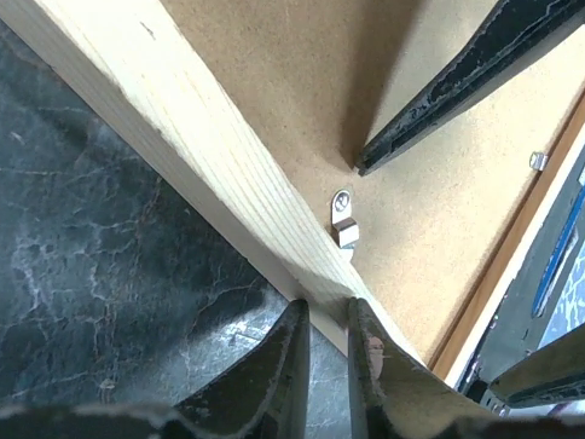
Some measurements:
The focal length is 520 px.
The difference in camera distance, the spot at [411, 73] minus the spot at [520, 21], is 5.1 cm.
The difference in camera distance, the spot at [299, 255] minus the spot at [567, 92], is -11.9 cm.
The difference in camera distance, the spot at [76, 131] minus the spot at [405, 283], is -8.9 cm.
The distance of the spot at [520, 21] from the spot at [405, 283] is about 10.5 cm.
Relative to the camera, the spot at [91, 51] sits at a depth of 8.1 cm.
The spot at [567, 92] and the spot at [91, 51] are 23.4 cm apart.
